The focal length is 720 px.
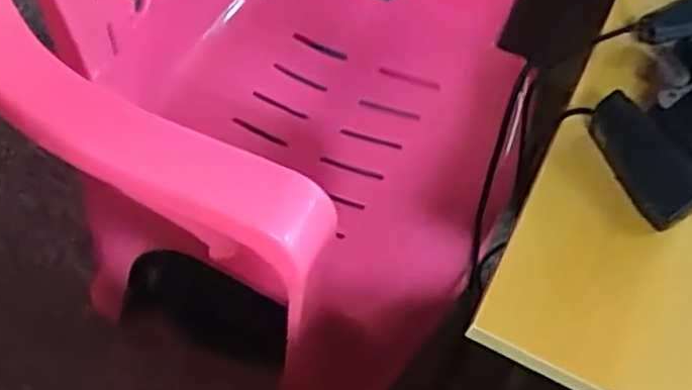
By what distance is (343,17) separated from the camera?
806 millimetres

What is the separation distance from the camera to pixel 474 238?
632 millimetres

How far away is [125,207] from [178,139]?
8.83 inches

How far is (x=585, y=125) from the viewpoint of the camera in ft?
1.33

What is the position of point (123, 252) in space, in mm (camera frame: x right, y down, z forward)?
(-228, 58, 715)

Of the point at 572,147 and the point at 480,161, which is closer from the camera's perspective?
the point at 572,147

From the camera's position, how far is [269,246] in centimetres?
40.5

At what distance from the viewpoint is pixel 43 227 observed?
0.96 m

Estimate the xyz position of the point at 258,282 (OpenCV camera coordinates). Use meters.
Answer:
(-0.073, 0.072, 0.585)

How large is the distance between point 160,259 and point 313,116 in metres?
0.29

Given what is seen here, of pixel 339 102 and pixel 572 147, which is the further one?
pixel 339 102

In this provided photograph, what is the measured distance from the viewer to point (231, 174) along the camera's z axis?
42.7cm

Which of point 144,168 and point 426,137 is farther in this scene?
point 426,137

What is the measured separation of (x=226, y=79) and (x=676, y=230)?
0.50 m

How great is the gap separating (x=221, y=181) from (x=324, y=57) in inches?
16.06

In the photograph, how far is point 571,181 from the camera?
1.288ft

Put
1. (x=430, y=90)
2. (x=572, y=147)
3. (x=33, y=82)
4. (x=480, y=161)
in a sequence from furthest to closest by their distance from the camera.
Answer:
(x=430, y=90) > (x=480, y=161) > (x=33, y=82) > (x=572, y=147)

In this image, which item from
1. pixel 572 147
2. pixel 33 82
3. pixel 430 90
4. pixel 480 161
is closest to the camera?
pixel 572 147

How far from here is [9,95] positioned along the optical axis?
43.4 cm

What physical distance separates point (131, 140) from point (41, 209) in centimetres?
60.6

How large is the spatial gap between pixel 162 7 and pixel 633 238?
1.685ft

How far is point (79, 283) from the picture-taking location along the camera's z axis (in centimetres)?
93.8

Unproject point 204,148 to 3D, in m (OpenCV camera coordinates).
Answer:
(-0.088, -0.029, 0.441)
